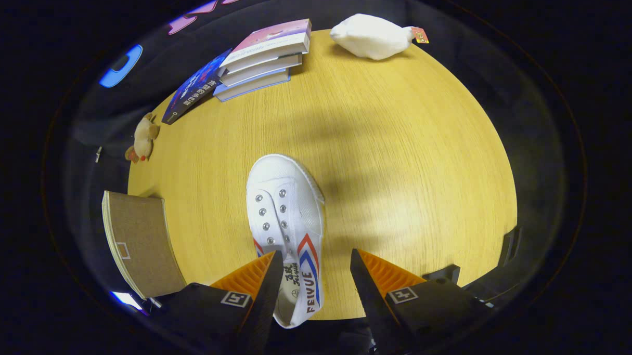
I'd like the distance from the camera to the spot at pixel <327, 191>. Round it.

21 cm

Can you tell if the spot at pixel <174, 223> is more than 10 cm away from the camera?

yep

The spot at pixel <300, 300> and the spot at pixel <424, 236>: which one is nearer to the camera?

the spot at pixel <300, 300>

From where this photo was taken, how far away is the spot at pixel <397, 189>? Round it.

19 cm

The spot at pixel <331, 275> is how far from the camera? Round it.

19 cm

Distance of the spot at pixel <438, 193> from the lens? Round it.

18 cm

